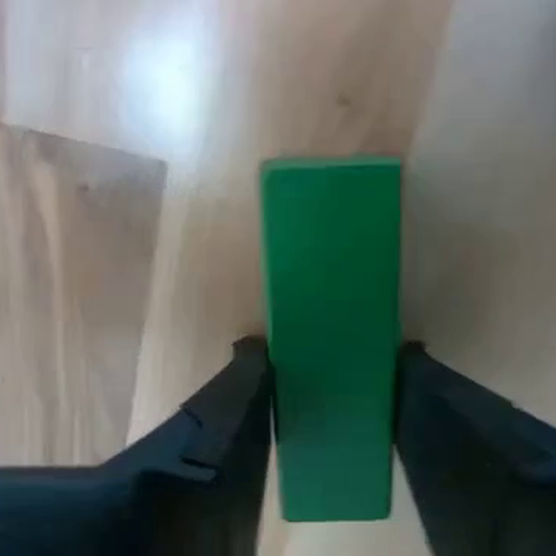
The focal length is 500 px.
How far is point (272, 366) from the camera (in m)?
0.093
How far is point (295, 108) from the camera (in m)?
0.085
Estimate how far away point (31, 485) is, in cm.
3.5
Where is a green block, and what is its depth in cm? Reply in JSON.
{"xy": [329, 198], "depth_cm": 8.2}
